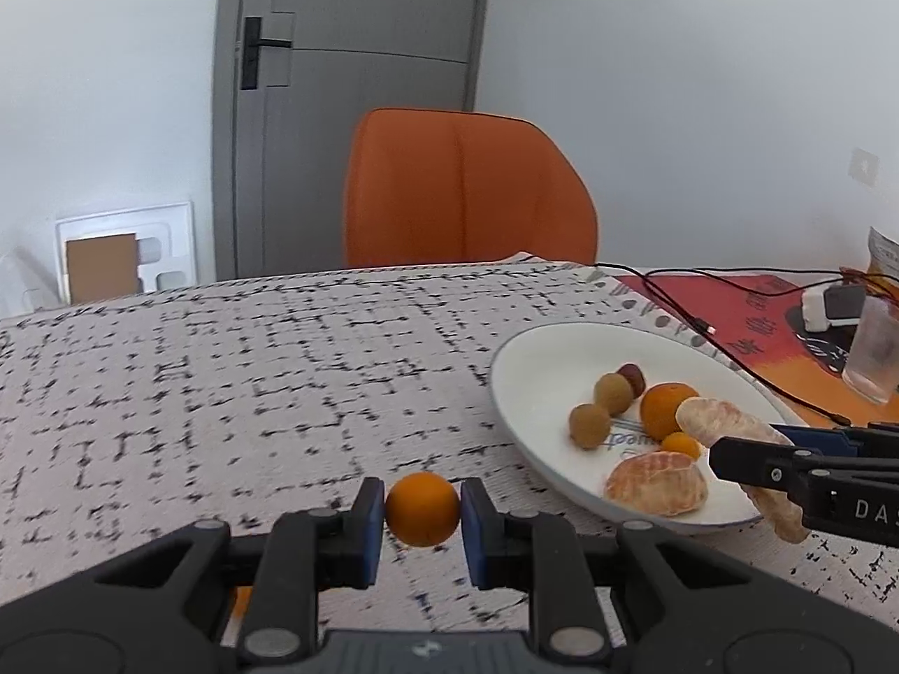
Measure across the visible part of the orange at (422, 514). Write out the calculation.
True size ≈ 2.1 cm
Edge pixels: (422, 472), (422, 547)
Apparent size = 547 − 472 = 75 px
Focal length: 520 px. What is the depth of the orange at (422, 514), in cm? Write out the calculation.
Depth = focal length × true size / apparent size = 520 × 2.1 / 75 = 14.6 cm
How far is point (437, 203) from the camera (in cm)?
79.5
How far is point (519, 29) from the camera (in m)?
1.360
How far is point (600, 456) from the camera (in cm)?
29.8
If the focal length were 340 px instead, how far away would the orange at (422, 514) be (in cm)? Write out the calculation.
Depth = focal length × true size / apparent size = 340 × 2.1 / 75 = 9.5 cm
